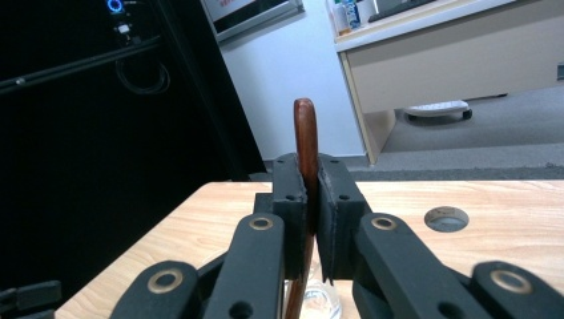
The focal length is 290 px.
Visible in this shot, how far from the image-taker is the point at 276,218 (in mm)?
73

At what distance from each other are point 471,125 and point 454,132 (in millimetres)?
101

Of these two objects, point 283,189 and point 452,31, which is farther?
point 452,31

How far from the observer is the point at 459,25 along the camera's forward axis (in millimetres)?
1133

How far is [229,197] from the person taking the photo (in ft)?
2.057

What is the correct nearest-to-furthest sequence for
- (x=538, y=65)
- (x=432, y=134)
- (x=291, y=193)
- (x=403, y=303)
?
(x=403, y=303) → (x=291, y=193) → (x=538, y=65) → (x=432, y=134)

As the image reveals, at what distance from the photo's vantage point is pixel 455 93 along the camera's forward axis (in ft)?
4.188

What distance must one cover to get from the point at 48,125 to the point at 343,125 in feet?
4.543

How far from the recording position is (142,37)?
146.7cm

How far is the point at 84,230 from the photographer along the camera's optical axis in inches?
50.56

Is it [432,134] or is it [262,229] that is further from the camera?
[432,134]

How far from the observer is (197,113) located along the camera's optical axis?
1.704 metres

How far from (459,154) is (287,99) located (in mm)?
958

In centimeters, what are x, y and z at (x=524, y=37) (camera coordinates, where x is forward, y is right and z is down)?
(105.8, 89.9, -44.9)

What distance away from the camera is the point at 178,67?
1.561 m

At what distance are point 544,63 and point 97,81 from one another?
1.850 m

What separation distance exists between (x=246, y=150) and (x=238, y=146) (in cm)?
5.5

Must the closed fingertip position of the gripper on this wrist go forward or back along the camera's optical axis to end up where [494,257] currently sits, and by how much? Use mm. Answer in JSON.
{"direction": "forward", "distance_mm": 183}

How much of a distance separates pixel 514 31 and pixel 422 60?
1.044 feet

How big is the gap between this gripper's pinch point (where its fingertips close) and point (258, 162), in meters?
1.684

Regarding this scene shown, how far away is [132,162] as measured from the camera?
1459 mm

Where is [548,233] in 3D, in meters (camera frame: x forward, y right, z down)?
(0.297, 0.277, 0.077)

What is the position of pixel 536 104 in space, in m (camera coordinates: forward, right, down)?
(1.581, 1.410, -0.304)

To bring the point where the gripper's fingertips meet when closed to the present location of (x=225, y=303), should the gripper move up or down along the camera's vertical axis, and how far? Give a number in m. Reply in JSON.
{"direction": "down", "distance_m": 0.017}

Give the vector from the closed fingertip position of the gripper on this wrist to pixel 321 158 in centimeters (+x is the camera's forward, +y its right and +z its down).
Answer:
(-0.1, 0.7, -0.7)

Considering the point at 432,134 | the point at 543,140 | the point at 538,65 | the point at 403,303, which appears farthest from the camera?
the point at 432,134

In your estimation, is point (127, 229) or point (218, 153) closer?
point (127, 229)
